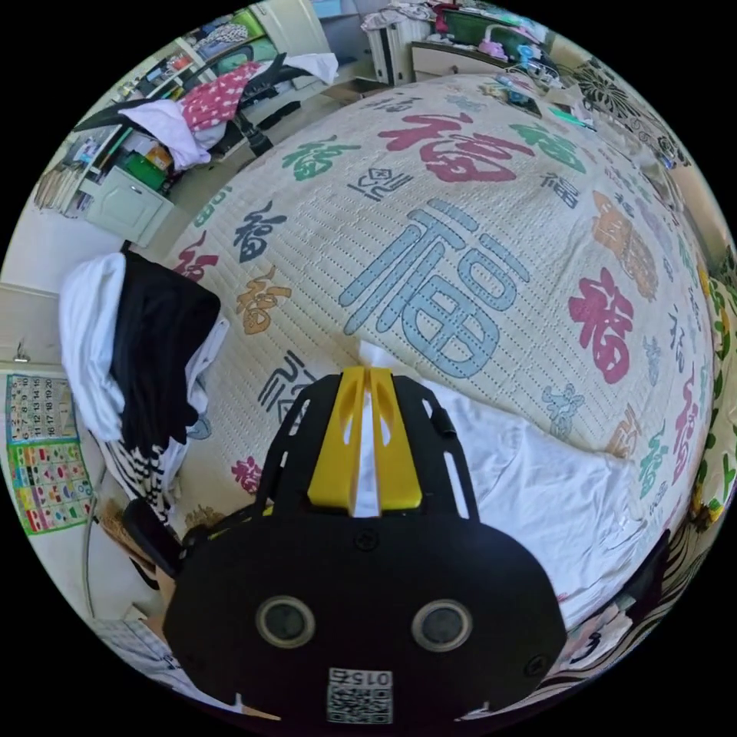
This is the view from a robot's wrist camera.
The depth of point (193, 266) is one hundred forty-six millimetres.
The camera depth at point (258, 216) is one hundred forty-one millimetres.
The z-distance from the camera to point (238, 305) is one hundred thirty-five millimetres.
The camera is separated from point (231, 305) by one hundred thirty-six millimetres.
The depth of point (223, 269) is one hundred thirty-nine millimetres.
Point (266, 227) and point (258, 216) are twenty-two millimetres apart.
